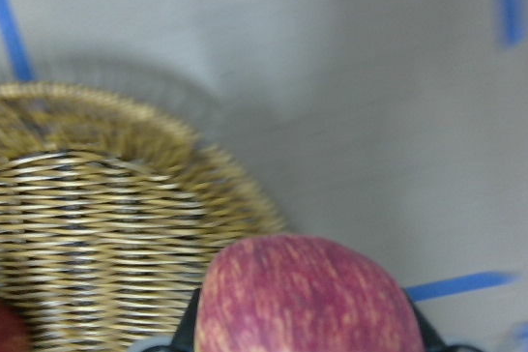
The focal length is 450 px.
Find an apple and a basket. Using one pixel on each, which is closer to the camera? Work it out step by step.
Apple: pixel (302, 319), depth ≈ 10.2 cm
Basket: pixel (91, 209), depth ≈ 25.2 cm
Comparison: 10.2 < 25.2
Closer: apple
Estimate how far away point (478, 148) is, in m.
0.241
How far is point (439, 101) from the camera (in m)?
0.235
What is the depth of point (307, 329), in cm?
10.1
